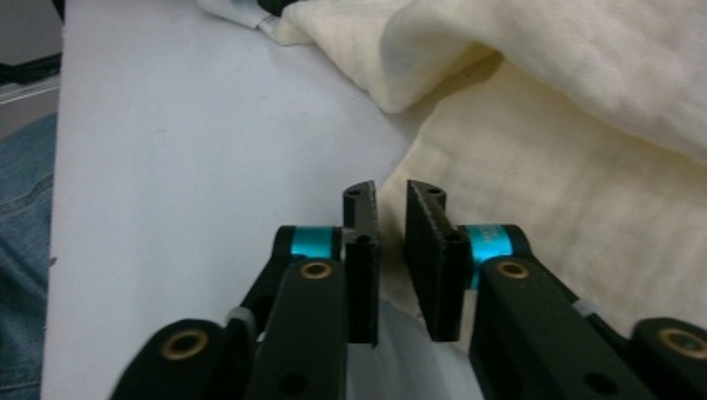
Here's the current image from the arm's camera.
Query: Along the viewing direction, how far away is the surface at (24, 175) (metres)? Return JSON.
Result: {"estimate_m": 0.240}
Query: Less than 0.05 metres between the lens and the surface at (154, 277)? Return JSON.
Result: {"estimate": false}
